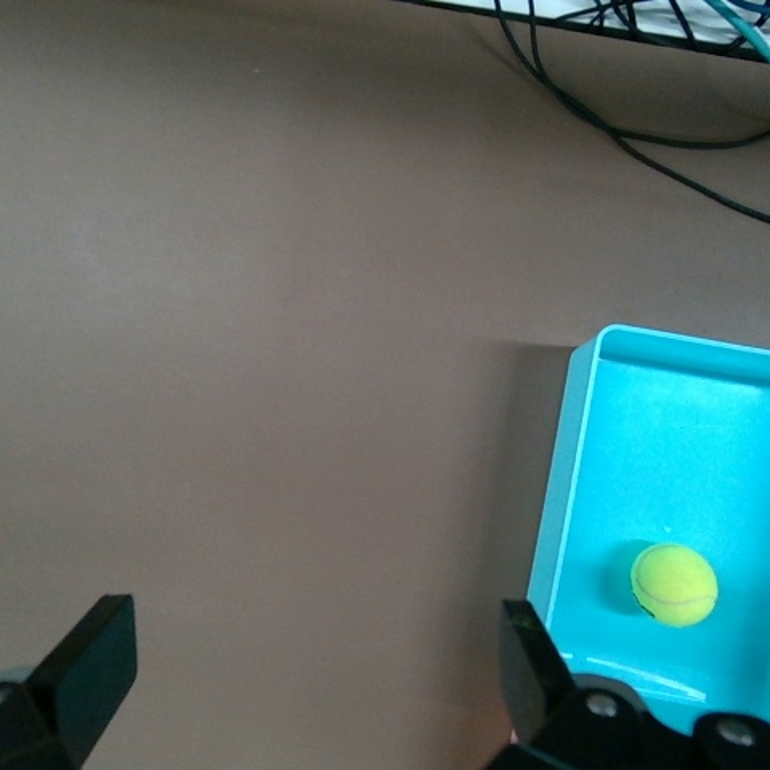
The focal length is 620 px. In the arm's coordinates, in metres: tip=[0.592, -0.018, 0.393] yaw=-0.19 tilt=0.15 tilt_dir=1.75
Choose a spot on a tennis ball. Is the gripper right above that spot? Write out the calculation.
Tennis ball: at (674, 586)
Going straight down, the gripper lands at: (372, 463)
Offset right in the picture ≈ 0.239 m
Offset up in the picture ≈ -0.093 m
Picture right, in the arm's axes = (cos(yaw), sin(yaw)) = (cos(-0.19), sin(-0.19)) = (0.982, -0.189)
Picture up, in the arm's axes = (-sin(yaw), cos(yaw)) = (0.189, 0.982)
Move = offset right × picture right + offset up × picture up = 0.239 × (0.982, -0.189) + (-0.093) × (0.189, 0.982) = (0.217, -0.136) m
Target = tip + move = (0.592, -0.018) + (0.217, -0.136) = (0.809, -0.154) m
Length of the move = √(0.217² + (-0.136)²) = 0.256 m
Lined up (within 0.02 m)? 0.256 ≥ 0.02, so no
